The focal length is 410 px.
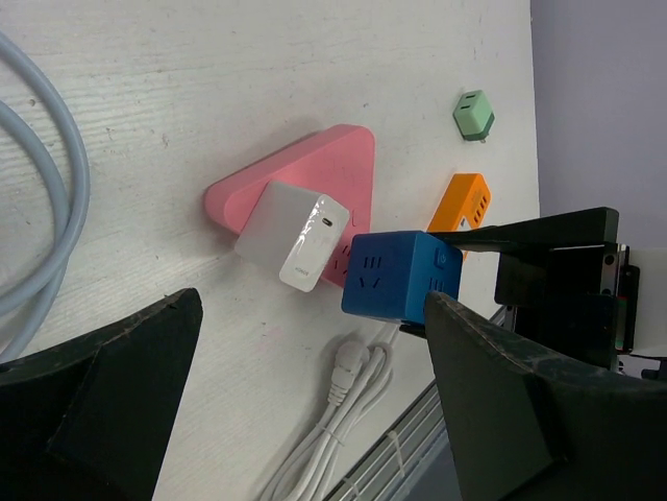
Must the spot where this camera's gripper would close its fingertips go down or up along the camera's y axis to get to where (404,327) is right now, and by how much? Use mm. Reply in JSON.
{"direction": "down", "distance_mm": 34}

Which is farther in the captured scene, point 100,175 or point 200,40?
point 200,40

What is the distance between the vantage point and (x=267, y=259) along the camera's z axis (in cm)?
23.9

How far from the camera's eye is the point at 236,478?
32.1cm

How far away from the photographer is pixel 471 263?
0.556 meters

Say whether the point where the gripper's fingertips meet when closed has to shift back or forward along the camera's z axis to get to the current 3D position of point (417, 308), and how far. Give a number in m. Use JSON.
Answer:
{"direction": "forward", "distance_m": 0.113}

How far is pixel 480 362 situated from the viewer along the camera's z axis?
0.310 ft

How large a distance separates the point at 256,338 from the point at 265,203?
11.7cm

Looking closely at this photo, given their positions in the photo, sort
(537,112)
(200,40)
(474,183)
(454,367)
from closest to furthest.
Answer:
1. (454,367)
2. (200,40)
3. (474,183)
4. (537,112)

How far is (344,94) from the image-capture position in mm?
358

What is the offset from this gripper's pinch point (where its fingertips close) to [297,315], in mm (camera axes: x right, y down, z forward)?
(-19, 35, 199)

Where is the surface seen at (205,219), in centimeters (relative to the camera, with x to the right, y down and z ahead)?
(-8.2, -2.4, 28.0)

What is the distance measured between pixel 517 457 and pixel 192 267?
0.239 meters

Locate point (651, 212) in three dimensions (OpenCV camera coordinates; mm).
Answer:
(518, -67, 643)

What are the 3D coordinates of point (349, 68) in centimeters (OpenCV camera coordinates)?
(2.1, -16.4, 35.9)

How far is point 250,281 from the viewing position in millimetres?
311

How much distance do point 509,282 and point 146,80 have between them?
28.3 centimetres

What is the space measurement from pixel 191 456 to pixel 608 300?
0.290 meters

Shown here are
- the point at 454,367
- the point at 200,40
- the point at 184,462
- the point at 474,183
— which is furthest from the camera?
the point at 474,183

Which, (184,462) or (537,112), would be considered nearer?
(184,462)

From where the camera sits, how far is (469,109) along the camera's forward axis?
1.544ft

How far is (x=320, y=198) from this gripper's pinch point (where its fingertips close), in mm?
96

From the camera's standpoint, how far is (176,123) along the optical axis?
0.259 meters

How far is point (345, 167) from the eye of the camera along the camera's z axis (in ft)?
1.005

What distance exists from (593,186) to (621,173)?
0.144ft

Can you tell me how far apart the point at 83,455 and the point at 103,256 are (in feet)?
0.593
